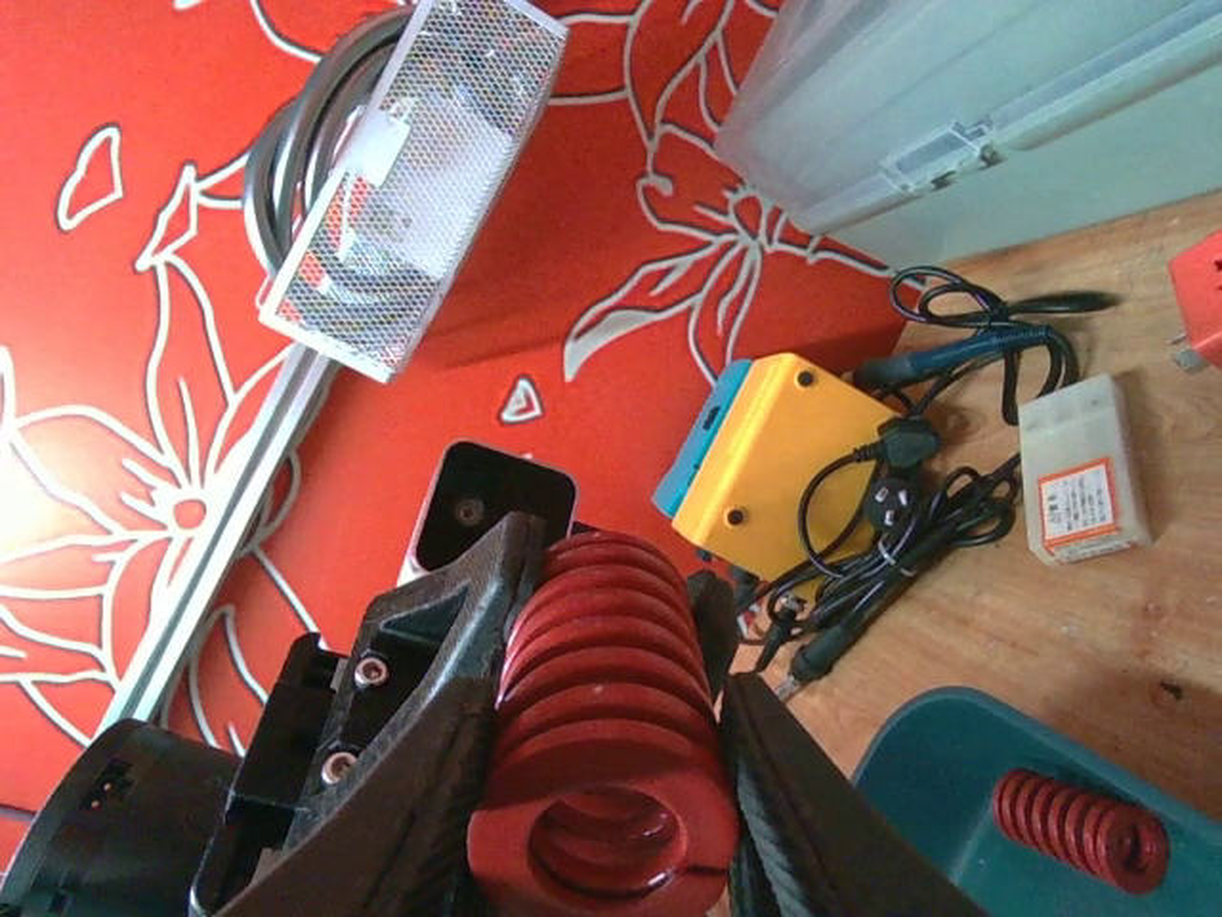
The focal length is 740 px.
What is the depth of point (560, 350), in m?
0.642
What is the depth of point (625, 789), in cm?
8.3
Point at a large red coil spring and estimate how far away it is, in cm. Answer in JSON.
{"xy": [608, 816], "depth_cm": 8.3}
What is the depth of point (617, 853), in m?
0.082
